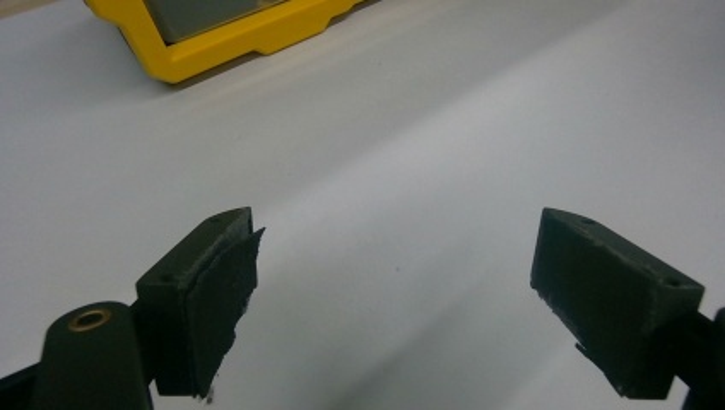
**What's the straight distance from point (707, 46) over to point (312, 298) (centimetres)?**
33.8 centimetres

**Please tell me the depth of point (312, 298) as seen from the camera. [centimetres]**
17.4 centimetres

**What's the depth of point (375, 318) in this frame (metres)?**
0.168 metres

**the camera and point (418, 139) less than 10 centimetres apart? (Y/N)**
N

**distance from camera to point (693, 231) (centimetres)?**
19.0 centimetres

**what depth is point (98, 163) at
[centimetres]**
22.2 centimetres

